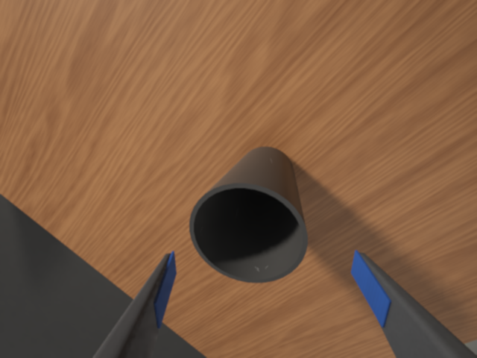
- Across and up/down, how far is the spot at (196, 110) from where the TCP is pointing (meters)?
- 0.046 metres to the left; 0.034 metres up
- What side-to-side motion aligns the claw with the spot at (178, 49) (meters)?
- 0.058 metres to the left
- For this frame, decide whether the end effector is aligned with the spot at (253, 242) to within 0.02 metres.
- nope
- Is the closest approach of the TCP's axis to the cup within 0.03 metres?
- nope
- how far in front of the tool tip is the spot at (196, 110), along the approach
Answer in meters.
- 0.164 metres
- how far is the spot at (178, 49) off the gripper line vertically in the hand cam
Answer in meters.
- 0.083 metres up
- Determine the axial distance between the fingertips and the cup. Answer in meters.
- 0.115 metres
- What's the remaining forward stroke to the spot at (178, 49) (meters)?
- 0.163 metres
